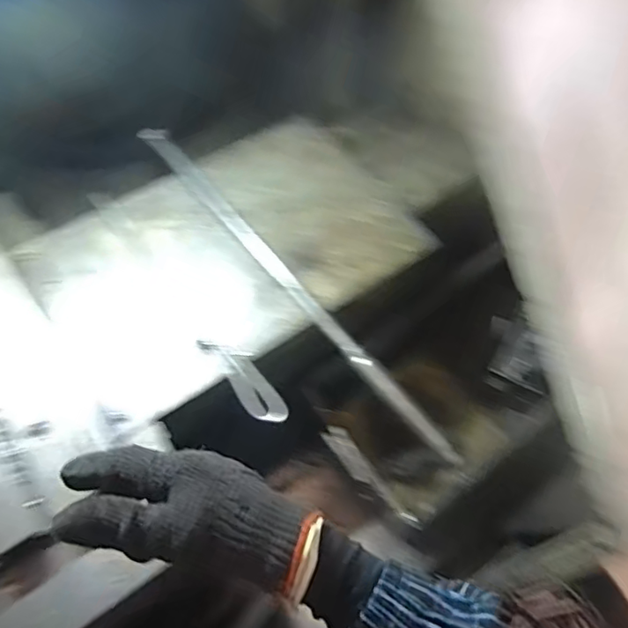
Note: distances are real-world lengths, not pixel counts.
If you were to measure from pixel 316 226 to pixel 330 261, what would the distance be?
61mm

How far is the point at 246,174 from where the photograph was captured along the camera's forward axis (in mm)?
776

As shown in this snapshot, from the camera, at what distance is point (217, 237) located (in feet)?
2.346

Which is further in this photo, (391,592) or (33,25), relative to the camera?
(33,25)

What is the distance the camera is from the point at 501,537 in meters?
0.697

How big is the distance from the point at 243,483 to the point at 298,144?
0.571 metres

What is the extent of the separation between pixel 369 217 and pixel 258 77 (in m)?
0.386

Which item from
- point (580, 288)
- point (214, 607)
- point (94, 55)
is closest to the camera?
point (580, 288)

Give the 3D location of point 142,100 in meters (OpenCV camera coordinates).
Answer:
(-0.254, -0.315, 0.891)

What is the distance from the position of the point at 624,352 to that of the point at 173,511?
26.1 cm

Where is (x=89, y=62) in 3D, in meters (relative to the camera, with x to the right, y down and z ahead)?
(-0.302, -0.339, 0.814)

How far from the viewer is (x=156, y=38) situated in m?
0.859

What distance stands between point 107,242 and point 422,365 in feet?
1.447

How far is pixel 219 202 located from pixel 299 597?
529mm

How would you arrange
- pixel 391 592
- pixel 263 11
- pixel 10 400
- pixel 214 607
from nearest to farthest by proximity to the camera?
pixel 391 592 → pixel 10 400 → pixel 214 607 → pixel 263 11

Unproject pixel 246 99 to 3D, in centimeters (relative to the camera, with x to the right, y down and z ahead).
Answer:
(-11.1, -35.6, 98.9)

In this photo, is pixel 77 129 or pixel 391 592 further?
pixel 77 129

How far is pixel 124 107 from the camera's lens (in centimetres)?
87.9

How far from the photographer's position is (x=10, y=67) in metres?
0.750

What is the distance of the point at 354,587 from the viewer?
0.323 m

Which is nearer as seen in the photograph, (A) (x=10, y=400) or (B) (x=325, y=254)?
(A) (x=10, y=400)

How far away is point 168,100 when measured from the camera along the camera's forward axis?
35.95 inches

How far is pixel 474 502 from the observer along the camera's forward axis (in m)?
0.711
